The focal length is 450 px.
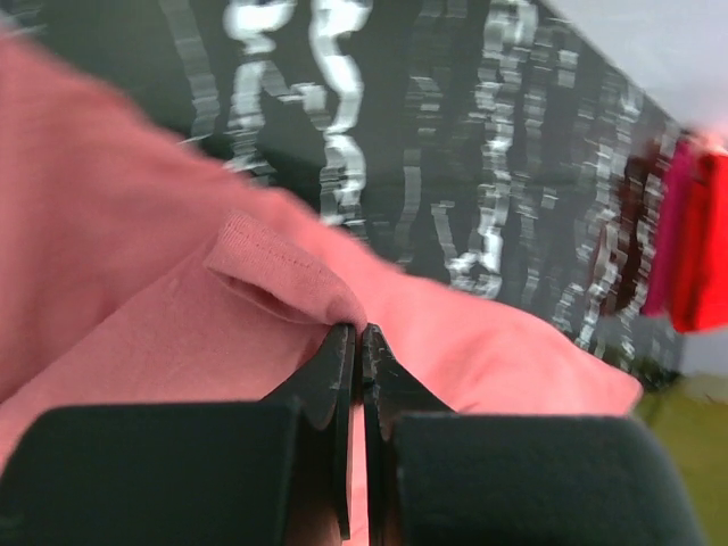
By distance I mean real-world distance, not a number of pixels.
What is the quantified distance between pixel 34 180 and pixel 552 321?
372mm

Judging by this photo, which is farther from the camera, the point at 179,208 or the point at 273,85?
the point at 273,85

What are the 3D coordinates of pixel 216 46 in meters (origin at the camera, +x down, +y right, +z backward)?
(-0.090, -0.058, -0.171)

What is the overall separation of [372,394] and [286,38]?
0.545ft

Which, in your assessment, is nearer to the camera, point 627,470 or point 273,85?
point 627,470

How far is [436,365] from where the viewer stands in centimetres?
26.1

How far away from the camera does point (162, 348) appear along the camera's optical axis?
0.437 feet

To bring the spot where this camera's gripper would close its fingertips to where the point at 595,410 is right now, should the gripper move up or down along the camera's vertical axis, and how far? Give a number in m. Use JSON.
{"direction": "down", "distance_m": 0.115}

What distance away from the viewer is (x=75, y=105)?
5.42 inches

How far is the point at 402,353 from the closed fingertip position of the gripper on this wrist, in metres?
0.09

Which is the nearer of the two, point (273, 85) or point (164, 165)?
point (164, 165)

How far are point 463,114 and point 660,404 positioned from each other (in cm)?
50.5

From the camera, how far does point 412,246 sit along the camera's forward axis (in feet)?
0.85

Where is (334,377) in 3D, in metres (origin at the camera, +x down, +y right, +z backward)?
(0.021, -0.007, -0.095)

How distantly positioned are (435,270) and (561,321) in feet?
0.61

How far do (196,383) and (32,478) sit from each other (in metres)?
0.12

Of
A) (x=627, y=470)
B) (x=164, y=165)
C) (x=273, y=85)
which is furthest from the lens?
(x=273, y=85)

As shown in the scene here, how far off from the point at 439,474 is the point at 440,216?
0.816 ft

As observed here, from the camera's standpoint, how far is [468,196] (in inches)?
11.24

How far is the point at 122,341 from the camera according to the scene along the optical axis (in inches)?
5.00

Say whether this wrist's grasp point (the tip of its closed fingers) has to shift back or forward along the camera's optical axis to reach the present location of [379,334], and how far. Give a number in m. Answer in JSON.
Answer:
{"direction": "back", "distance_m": 0.018}

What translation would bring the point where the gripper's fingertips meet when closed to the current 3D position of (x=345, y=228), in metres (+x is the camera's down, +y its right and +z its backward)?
(-0.044, -0.008, -0.076)

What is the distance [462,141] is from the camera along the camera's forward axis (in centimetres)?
27.4

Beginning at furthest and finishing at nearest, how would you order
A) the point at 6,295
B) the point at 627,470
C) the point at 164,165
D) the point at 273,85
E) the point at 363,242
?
the point at 363,242 > the point at 273,85 > the point at 164,165 > the point at 6,295 > the point at 627,470

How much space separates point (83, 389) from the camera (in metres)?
0.12

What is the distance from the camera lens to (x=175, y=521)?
2.9 cm

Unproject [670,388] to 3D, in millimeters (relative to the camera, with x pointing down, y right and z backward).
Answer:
(152, 415, -597)
